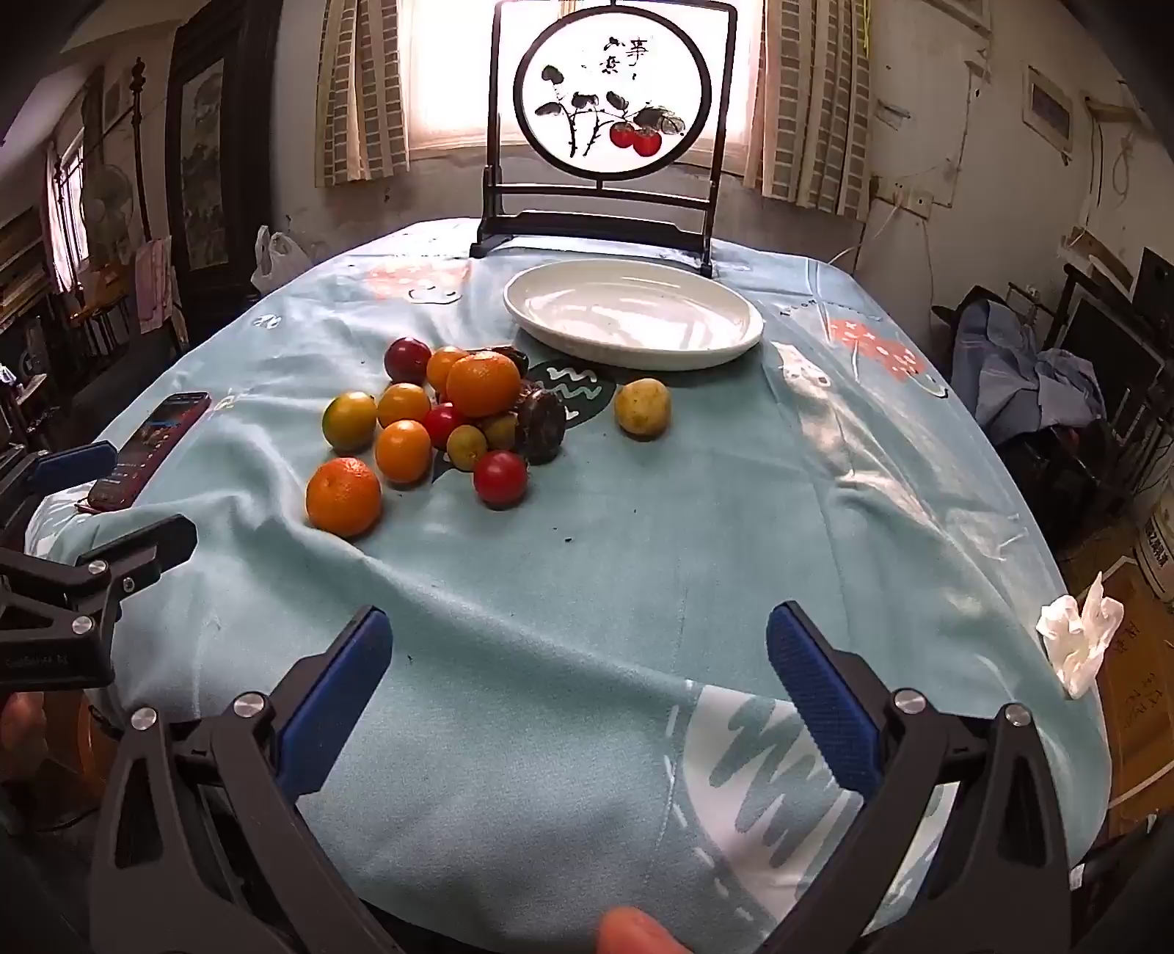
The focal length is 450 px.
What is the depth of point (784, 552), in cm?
22.8
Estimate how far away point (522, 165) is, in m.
1.079
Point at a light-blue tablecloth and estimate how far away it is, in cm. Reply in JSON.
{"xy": [734, 514], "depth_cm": 25.1}
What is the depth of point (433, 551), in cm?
22.3
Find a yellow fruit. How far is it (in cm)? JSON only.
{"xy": [642, 408], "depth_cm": 28.9}
